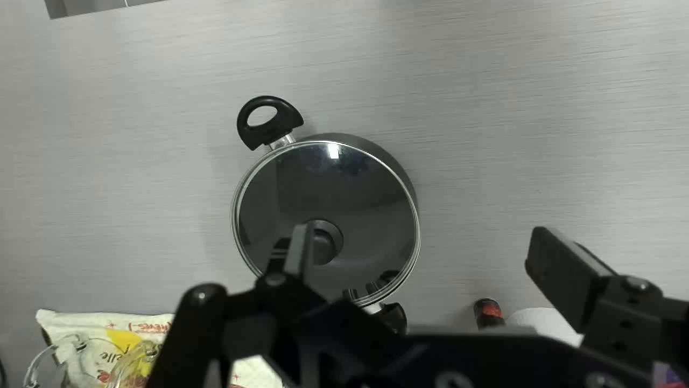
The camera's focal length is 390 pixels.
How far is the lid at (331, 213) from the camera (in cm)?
49.6
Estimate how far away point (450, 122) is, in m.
0.544
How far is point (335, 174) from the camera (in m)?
0.494
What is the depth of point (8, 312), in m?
0.828
